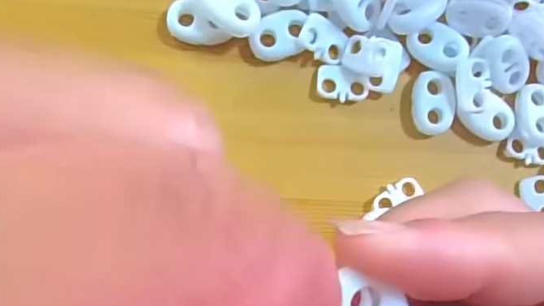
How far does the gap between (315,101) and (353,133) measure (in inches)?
0.68

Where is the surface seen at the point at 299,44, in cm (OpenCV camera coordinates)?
(1.0, -3.7, 19.8)

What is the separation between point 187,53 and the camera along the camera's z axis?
0.662ft

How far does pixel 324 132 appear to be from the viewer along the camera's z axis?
201 mm

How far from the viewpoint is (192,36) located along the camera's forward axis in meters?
0.198

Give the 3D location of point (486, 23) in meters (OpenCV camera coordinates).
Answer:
(0.074, -0.045, 0.196)

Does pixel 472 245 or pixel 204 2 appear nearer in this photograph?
pixel 472 245

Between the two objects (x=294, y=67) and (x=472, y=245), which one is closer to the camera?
(x=472, y=245)

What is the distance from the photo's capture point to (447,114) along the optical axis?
0.198 meters

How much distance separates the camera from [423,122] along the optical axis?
0.199 meters

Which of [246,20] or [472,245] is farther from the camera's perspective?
[246,20]

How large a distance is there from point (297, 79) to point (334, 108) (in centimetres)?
1.6

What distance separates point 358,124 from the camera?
20.3 cm

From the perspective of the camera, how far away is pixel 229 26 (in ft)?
0.635

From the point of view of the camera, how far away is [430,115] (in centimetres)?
20.1

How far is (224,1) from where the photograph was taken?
7.54 inches

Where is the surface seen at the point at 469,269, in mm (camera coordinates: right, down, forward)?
(32, 19, 90)

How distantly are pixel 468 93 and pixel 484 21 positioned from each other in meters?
0.026

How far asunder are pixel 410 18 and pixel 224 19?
2.46 inches

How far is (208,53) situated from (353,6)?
2.03 inches
